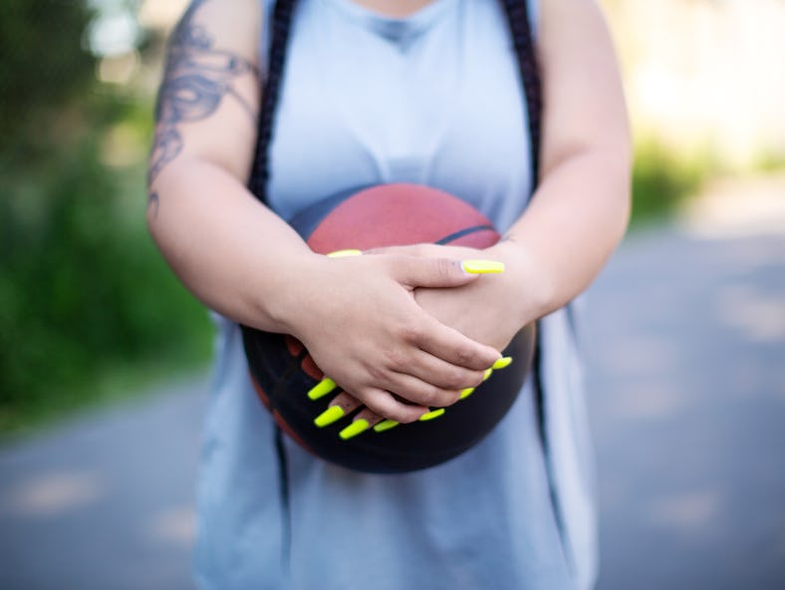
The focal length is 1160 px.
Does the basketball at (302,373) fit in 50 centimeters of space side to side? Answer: yes
